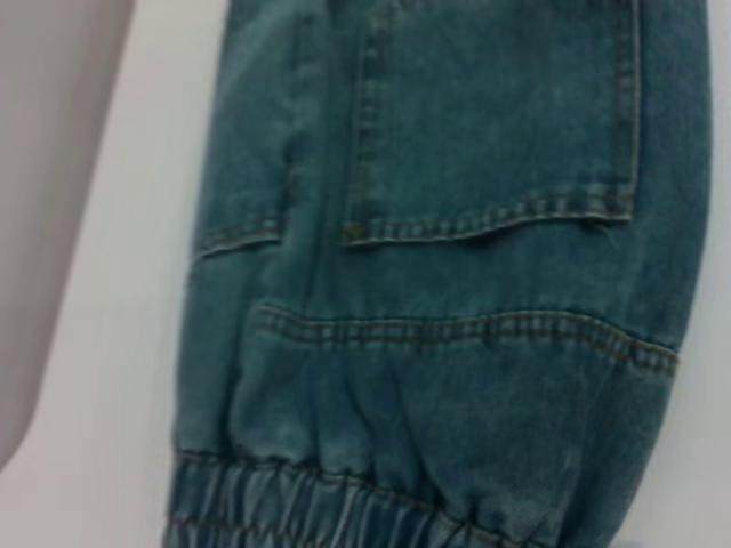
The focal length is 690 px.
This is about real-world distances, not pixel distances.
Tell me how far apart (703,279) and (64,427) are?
28.0 centimetres

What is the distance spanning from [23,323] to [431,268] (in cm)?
22.5

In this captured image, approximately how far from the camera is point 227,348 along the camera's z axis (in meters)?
0.258

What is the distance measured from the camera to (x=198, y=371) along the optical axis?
258 mm

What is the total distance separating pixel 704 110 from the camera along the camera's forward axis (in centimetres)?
24.2

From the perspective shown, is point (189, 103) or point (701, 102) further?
point (189, 103)

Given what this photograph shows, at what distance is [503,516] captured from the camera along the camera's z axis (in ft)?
0.703

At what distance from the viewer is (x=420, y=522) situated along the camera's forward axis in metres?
0.221

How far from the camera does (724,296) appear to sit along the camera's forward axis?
0.745 ft

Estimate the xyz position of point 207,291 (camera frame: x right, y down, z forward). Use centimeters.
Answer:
(-5.8, 0.5, 26.7)

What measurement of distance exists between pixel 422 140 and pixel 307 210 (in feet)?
0.179

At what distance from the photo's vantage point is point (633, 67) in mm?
251

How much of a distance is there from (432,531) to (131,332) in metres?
0.179

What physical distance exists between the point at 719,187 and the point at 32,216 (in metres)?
0.318

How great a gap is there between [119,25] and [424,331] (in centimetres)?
27.2

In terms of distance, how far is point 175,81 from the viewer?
35.7cm

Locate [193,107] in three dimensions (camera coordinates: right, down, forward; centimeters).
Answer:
(-8.2, -8.5, 34.9)

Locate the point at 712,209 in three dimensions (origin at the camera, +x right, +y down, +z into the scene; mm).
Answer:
(119, -23, 237)

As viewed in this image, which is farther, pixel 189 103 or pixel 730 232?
pixel 189 103

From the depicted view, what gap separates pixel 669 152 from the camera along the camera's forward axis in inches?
9.48
